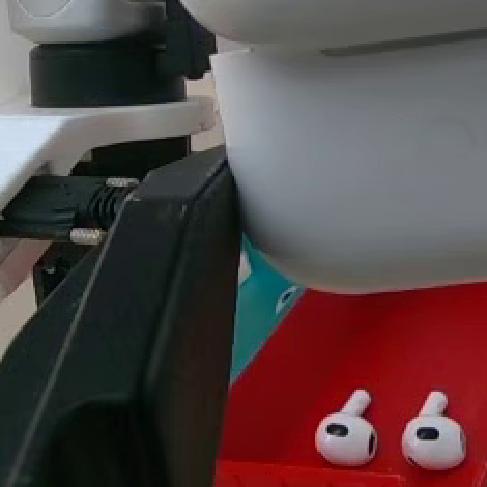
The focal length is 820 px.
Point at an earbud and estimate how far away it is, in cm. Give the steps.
Pixel: (345, 438)
Endpoints: (318, 427), (371, 427)
Size in pixels = 371 - 318 = 53 px
Physical size ≈ 1.6 cm
Distance = focal length · physical size / size in pixels = 820 · 1.6 / 53 = 24.8 cm
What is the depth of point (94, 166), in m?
0.23
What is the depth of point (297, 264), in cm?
8.9
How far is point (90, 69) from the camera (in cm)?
23.7
